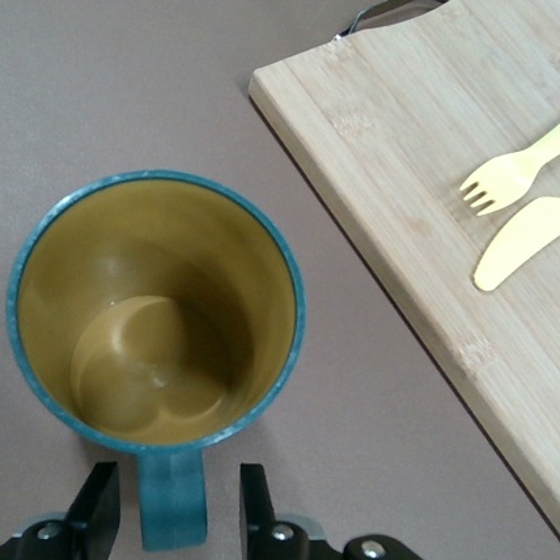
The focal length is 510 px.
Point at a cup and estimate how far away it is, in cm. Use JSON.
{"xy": [157, 293], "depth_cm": 23.4}
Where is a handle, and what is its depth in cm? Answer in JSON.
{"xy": [172, 480], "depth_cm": 13.7}
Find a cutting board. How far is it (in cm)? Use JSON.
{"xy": [386, 114], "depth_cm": 27.7}
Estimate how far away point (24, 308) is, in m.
0.141
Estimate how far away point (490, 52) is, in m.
0.304
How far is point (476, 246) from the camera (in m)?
0.256
